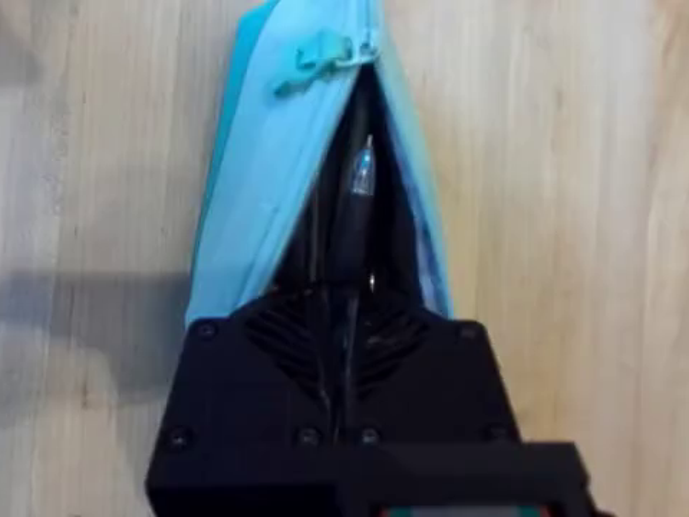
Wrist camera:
(1) Okay, how far behind the spot at pixel (x=306, y=338) does the pen near (x=362, y=216) sit, in inches? Format: JSON
Solution: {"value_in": 1.3}
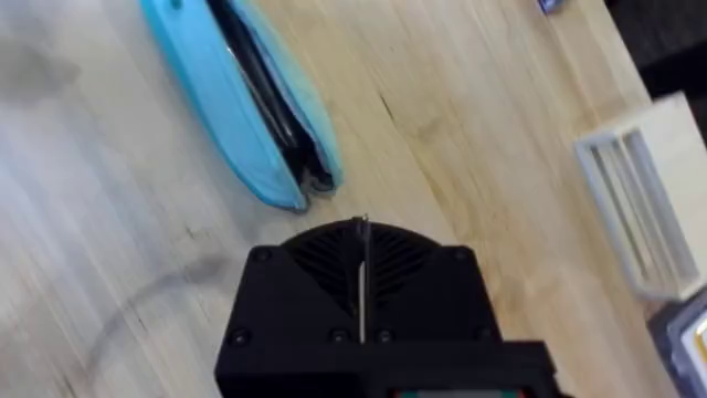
(2) Okay, how far behind the spot at pixel (x=329, y=138) does the spot at pixel (x=644, y=17) sit, in inches? Format: JSON
Solution: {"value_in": 58.8}
